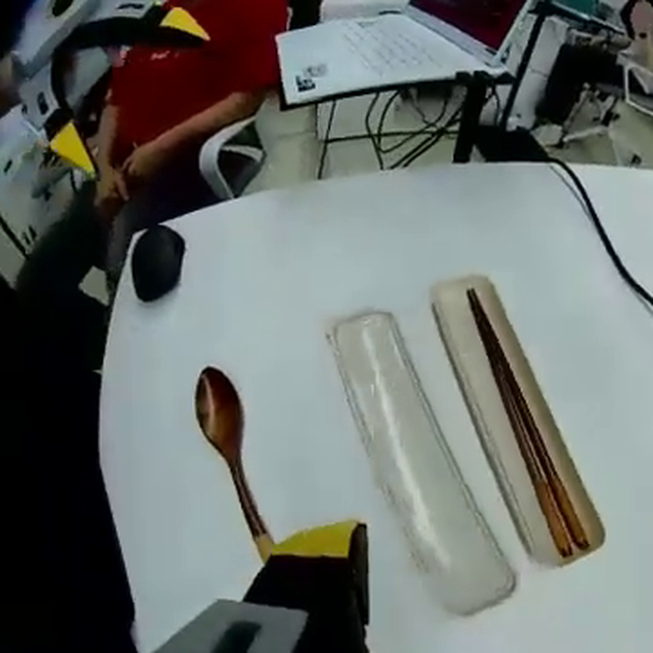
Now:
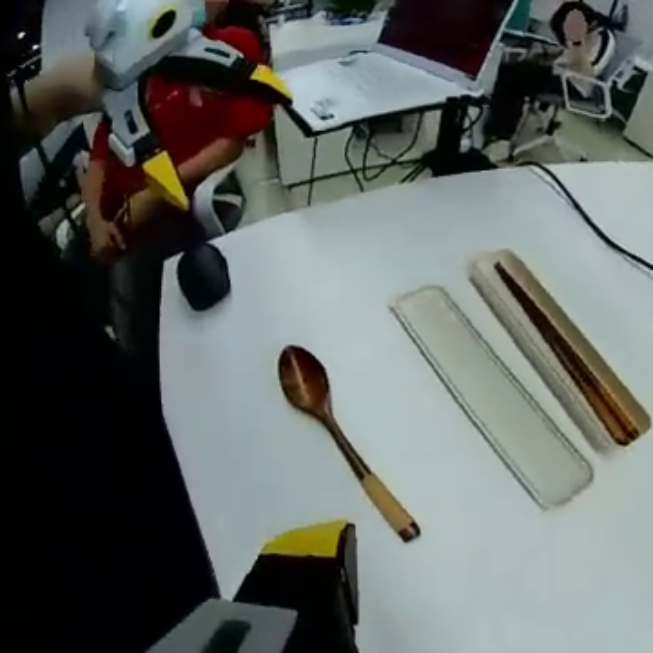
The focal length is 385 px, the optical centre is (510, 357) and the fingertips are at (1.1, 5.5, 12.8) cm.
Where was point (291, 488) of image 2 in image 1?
[193, 528]
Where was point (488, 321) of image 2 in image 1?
[439, 371]
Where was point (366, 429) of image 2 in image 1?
[270, 483]
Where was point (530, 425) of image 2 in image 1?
[456, 513]
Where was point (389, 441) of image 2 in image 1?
[292, 499]
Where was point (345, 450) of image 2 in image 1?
[244, 501]
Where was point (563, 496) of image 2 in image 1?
[473, 605]
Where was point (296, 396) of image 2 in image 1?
[207, 427]
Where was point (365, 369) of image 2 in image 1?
[286, 408]
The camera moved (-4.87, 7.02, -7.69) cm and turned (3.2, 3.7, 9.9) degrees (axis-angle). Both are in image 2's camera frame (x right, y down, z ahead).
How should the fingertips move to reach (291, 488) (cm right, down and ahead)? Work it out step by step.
Same point in image 1: (193, 528)
Lens distortion: too large to triangulate
Depth by eye ≈ 23.7 cm
Right of the camera ≈ -16.1 cm
Down from the camera ≈ 9.6 cm
Offset = (right, down, depth) − fingertips = (-16.1, 9.6, 23.7) − (1.1, 5.5, 12.8) = (-17.2, 4.1, 10.9) cm
Is that point where the fingertips would close? no
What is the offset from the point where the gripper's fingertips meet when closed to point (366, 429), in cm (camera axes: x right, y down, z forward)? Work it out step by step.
Same point in image 1: (270, 483)
Lens distortion: too large to triangulate
Depth by eye ≈ 28.0 cm
Right of the camera ≈ -11.2 cm
Down from the camera ≈ 5.6 cm
Offset = (right, down, depth) − fingertips = (-11.2, 5.6, 28.0) − (1.1, 5.5, 12.8) = (-12.3, 0.1, 15.2) cm
Is that point where the fingertips would close? no
